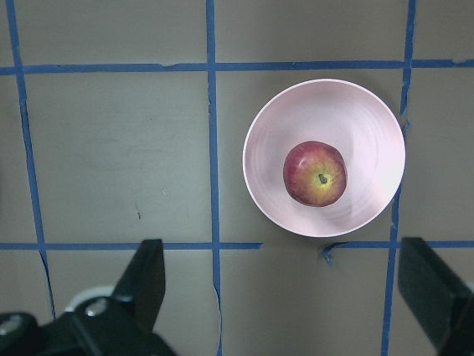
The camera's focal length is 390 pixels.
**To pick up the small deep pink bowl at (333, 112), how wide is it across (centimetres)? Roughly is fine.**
roughly 19 centimeters

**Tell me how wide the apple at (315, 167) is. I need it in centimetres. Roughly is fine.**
roughly 7 centimeters

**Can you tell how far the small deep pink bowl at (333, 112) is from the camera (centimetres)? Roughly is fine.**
roughly 48 centimeters

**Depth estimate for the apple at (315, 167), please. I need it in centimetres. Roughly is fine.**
roughly 43 centimeters

